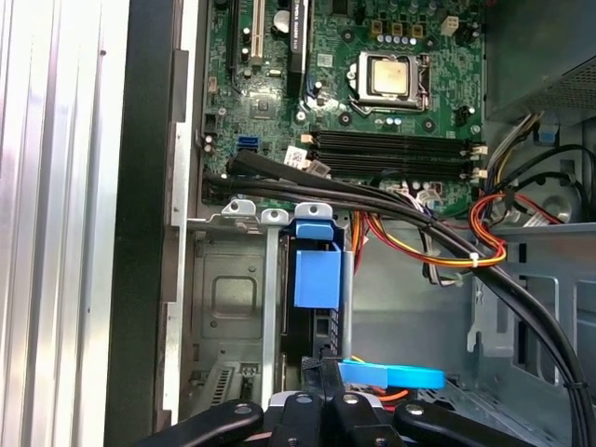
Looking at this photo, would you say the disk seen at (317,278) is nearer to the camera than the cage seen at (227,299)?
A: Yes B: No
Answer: A: Yes
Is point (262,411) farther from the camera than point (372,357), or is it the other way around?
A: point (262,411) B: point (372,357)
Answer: B: point (372,357)
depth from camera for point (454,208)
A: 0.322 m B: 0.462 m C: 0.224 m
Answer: A: 0.322 m
